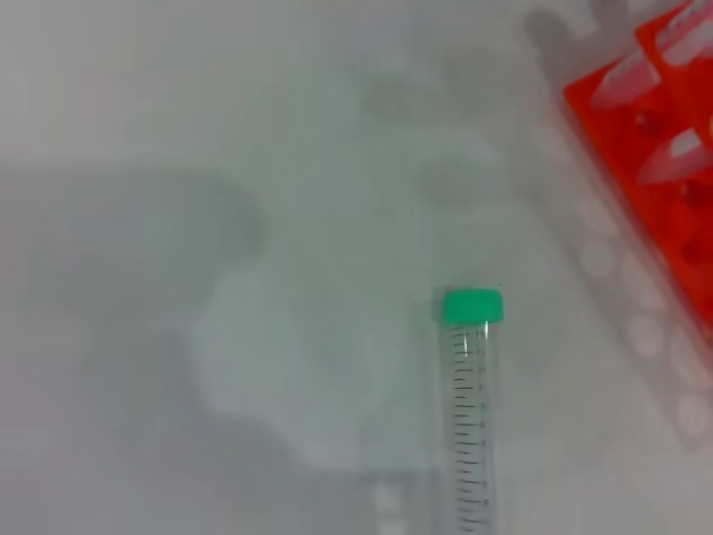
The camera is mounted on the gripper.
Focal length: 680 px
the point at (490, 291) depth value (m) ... 0.26
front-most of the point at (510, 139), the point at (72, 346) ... point at (72, 346)
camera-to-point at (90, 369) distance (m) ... 0.23
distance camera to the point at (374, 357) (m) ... 0.25
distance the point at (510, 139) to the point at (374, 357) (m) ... 0.11
